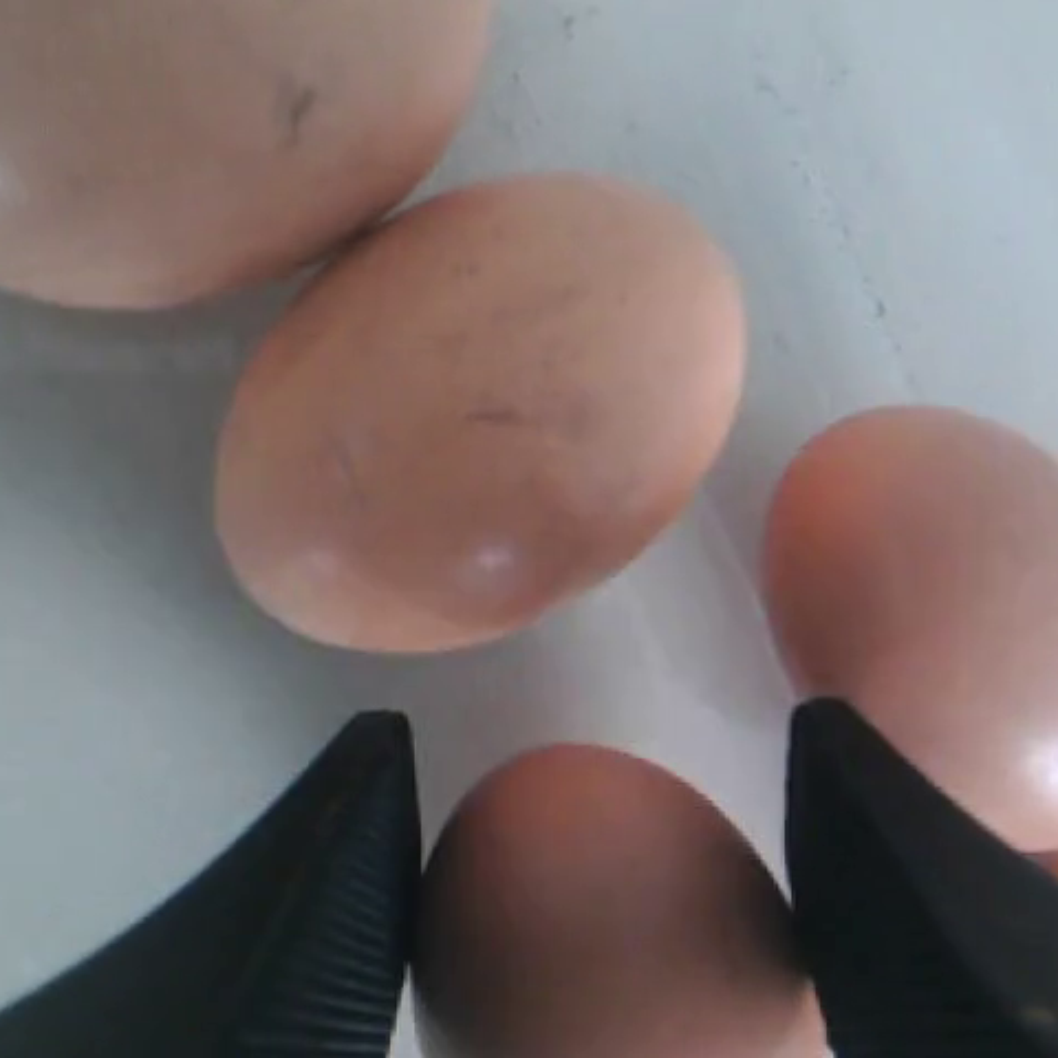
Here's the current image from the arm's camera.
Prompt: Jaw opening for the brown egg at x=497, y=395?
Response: Something like 38 mm.

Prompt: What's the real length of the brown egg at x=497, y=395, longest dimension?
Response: I'd guess 55 mm.

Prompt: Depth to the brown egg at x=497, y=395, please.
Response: Roughly 91 mm.

